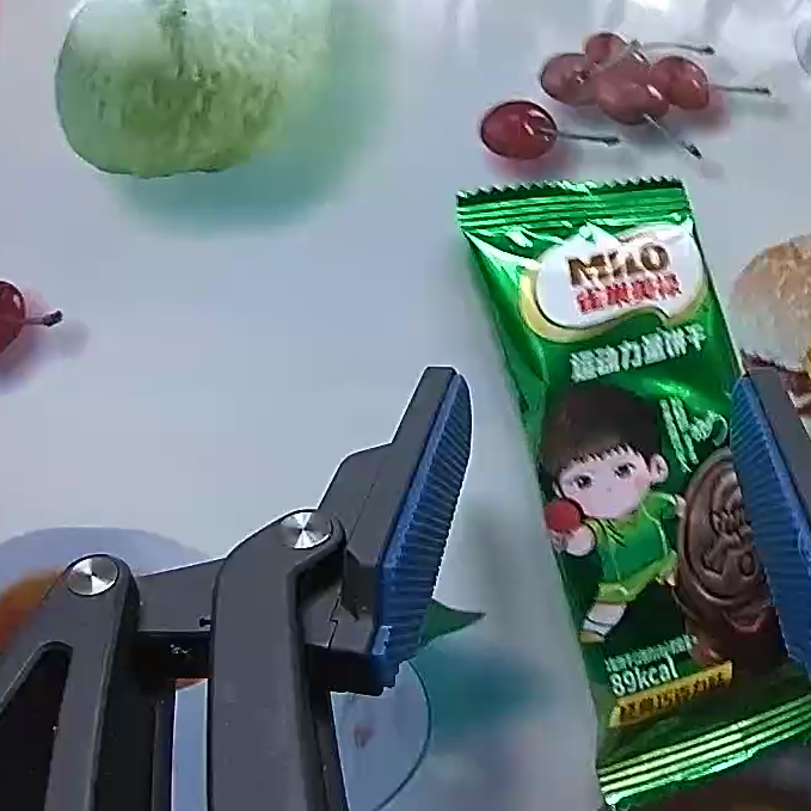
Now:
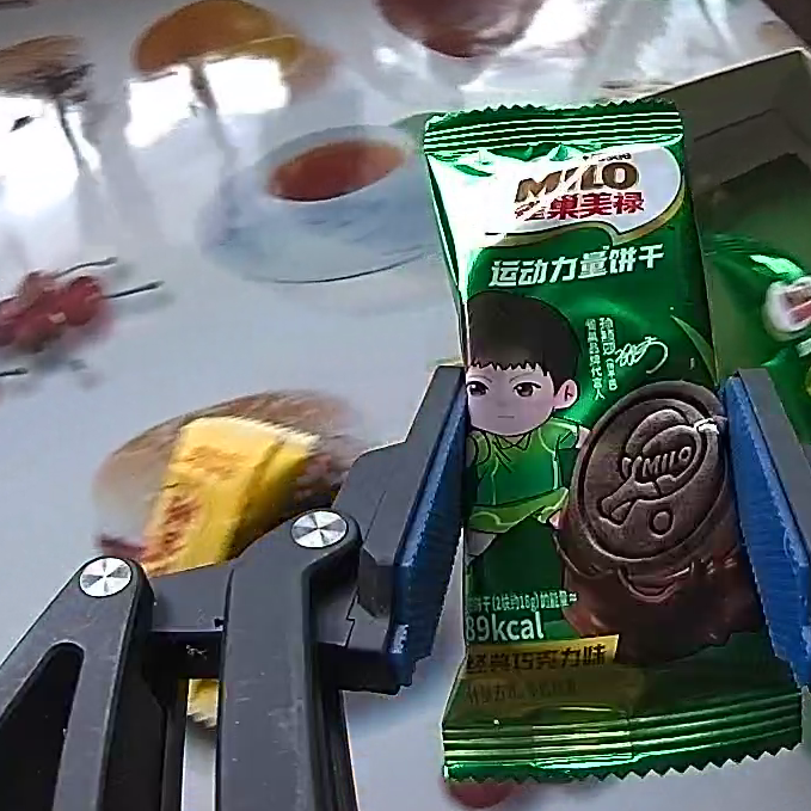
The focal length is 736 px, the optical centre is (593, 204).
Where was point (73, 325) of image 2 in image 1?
[678, 106]
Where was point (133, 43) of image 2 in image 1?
out of view
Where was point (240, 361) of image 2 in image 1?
out of view
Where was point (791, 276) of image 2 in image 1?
out of view
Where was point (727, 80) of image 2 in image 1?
out of view
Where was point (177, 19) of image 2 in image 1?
out of view
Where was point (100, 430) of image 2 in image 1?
[734, 231]
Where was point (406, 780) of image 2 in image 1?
out of view
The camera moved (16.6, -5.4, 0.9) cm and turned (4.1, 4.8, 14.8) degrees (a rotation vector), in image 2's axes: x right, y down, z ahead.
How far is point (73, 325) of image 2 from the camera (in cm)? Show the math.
Match in image 1: (678, 106)
Lens distortion: too large to triangulate
Estimated depth ≈ 19.0 cm
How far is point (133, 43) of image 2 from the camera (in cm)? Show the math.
Match in image 1: out of view, so can't triangulate
Estimated depth ≈ 27.3 cm
